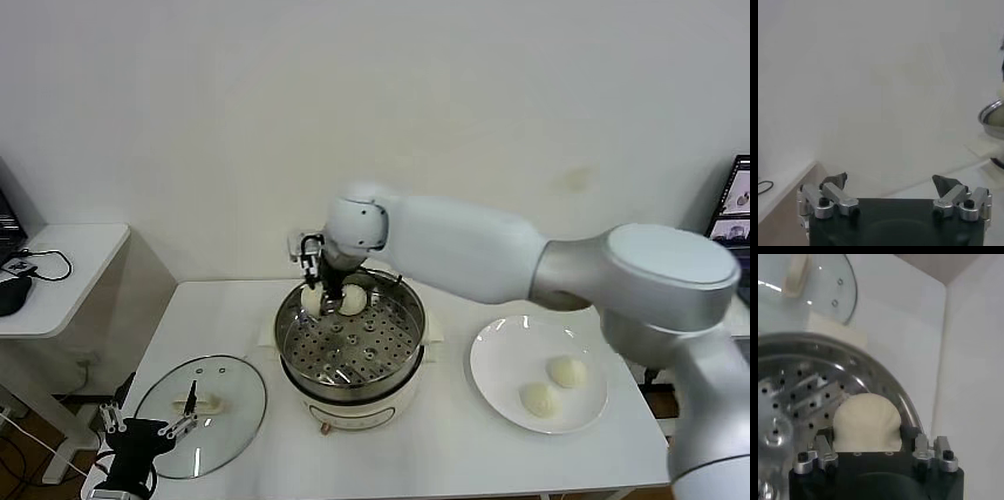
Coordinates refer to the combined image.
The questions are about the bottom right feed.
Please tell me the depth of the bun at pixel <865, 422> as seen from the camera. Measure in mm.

224mm

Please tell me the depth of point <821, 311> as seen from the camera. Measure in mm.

465mm

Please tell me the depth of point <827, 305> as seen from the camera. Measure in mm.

475mm

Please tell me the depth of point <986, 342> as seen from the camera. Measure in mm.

525mm

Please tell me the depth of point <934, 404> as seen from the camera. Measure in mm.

562mm

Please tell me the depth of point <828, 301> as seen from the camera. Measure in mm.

477mm

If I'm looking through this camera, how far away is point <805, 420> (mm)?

275mm

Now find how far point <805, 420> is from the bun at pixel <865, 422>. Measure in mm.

96mm

